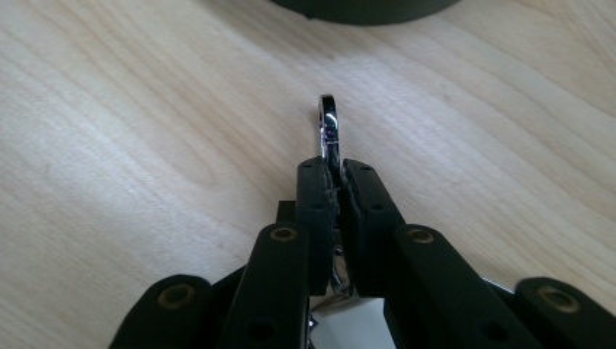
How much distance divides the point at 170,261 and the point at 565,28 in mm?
176

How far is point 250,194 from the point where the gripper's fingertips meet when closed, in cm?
2.9

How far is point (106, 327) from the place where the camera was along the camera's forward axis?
0.353ft

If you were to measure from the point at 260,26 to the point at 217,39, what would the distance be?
0.016 m

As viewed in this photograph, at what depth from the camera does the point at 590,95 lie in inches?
5.05

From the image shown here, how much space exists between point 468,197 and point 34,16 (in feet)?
0.542

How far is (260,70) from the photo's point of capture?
0.112 meters

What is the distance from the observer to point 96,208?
4.19 inches

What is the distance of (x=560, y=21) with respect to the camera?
12.5 centimetres

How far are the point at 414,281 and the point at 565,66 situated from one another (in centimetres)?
12.4

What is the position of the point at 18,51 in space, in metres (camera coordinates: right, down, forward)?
(-0.094, -0.040, 0.103)

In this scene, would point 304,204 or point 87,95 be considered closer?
point 304,204

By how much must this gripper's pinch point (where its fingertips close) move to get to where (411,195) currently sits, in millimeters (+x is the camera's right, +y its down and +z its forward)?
(31, 2, 8)

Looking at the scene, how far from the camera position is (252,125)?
0.369 ft

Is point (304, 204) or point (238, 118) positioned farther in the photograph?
point (238, 118)

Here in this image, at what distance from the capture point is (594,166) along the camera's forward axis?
130 mm

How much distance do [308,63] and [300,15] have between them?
0.057ft

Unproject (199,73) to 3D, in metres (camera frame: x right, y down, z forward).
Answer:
(-0.038, -0.035, 0.110)

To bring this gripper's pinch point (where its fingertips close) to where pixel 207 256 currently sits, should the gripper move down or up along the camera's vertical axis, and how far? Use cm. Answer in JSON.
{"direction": "down", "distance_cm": 2.3}

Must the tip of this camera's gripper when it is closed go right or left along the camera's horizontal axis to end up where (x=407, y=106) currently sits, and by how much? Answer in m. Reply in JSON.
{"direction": "right", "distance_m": 0.029}

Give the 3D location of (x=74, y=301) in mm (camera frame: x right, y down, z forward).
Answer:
(-79, 43, 106)

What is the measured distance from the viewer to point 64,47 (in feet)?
0.342

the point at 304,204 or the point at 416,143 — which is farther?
the point at 416,143

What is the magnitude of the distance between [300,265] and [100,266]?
83 millimetres

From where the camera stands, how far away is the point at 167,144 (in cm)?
10.9
